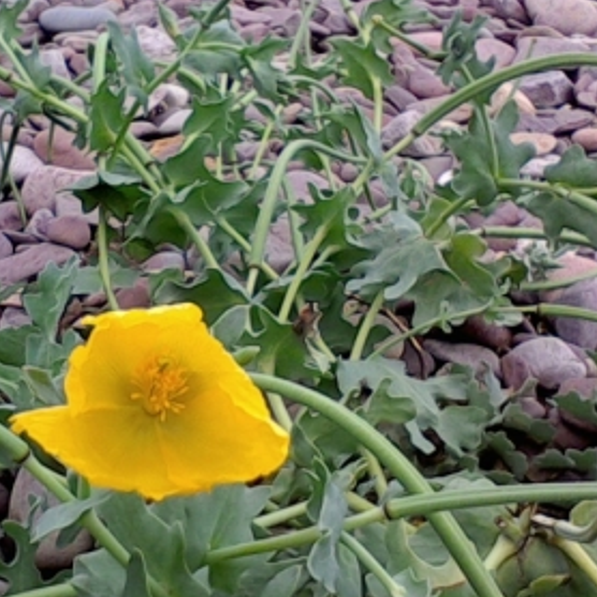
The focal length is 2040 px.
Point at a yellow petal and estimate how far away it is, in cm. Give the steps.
Location: (157, 409)
Edges: (18, 415), (288, 437)
Span in the image = sqrt((288 - 18)^2 + (437 - 415)^2) = 271 px
True span ≈ 6.9 cm
Distance from the camera = focal length * true span / span in the image = 2040 * 6.9 / 271 = 51.9 cm
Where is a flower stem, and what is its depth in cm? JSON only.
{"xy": [402, 477], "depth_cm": 53.6}
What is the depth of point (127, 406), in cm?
51.8
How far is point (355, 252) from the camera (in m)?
0.731
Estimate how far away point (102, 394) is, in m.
0.523
